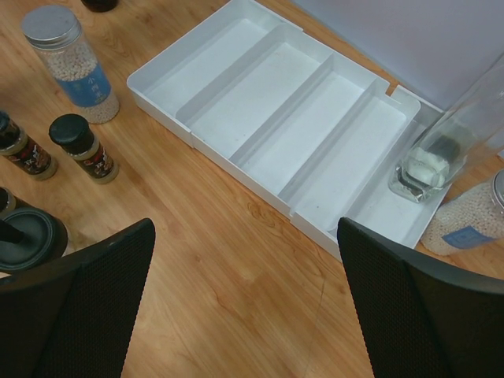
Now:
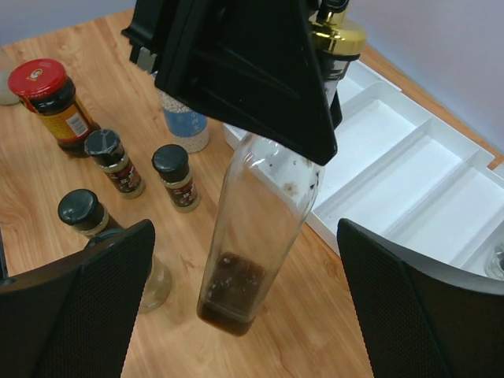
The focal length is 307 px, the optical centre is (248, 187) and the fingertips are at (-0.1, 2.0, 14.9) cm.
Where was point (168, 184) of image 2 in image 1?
[76, 157]
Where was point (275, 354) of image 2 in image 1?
[211, 296]
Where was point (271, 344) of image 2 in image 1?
[206, 288]
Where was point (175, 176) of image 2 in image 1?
[78, 145]
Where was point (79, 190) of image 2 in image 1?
out of view
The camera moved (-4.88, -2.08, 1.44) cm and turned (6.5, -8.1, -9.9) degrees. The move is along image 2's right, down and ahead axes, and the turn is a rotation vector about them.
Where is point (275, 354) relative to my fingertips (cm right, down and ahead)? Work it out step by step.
Match in image 1: (211, 296)
Lens distortion: small
Corrected for the turn = (211, 296) rotated by (-6.5, 8.1, 9.9) degrees = (232, 331)
Shift in x = 232 - 275 = -43 px
Pixels from centre = 232 - 248 = -16 px
Depth = (focal length * move right - pixels from centre * move ahead) / shift = (307 * (-4.88) - (-16) * 1.44) / (-43) = (-1498.16 - (-23.04)) / (-43) = -1475.12 / (-43) = 34.3 cm
Right of the camera ≈ 3.0 cm
Down from the camera ≈ 18.9 cm
Offset = (right, down, depth) - fingertips = (3.0, 18.9, 34.3) - (-0.1, 2.0, 14.9) = (3.1, 16.9, 19.4) cm
Between the fingers? no
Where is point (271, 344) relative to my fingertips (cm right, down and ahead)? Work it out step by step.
Match in image 1: (206, 288)
Lens distortion: small
Corrected for the turn = (206, 288) rotated by (-6.5, 8.1, 9.9) degrees = (228, 321)
Shift in x = 228 - 271 = -43 px
Pixels from centre = 228 - 248 = -20 px
Depth = (focal length * move right - pixels from centre * move ahead) / shift = (307 * (-4.88) - (-20) * 1.44) / (-43) = (-1498.16 - (-28.8)) / (-43) = -1469.36 / (-43) = 34.2 cm
Right of the camera ≈ 2.6 cm
Down from the camera ≈ 17.7 cm
Offset = (right, down, depth) - fingertips = (2.6, 17.7, 34.2) - (-0.1, 2.0, 14.9) = (2.7, 15.7, 19.3) cm
Between the fingers? no
